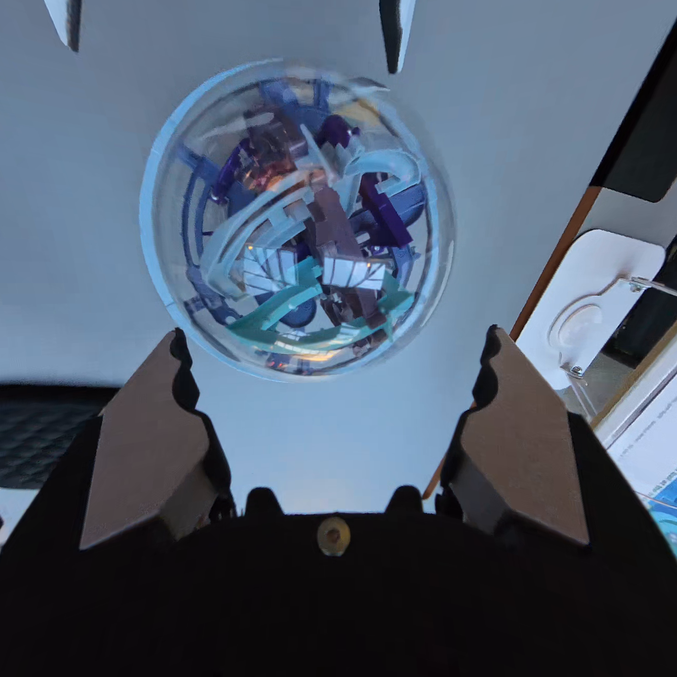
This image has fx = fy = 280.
1. Is the ball at [297, 219] at less than 6 centimetres from the camera?
a) No b) Yes
a) No
2. How far back from the lens is pixel [32, 188]?
a) 86.1 centimetres b) 40.6 centimetres c) 19.2 centimetres d) 9.0 centimetres
c) 19.2 centimetres
3. Check whether the distance from the camera to pixel [16, 16] is below 12 centimetres.
a) Yes b) No
b) No
4. From the camera, how far is pixel [473, 256]?
a) 30.2 centimetres b) 62.1 centimetres
a) 30.2 centimetres
5. Quick one: pixel [54, 525] nearer the lens than pixel [413, 422]?
a) Yes b) No
a) Yes
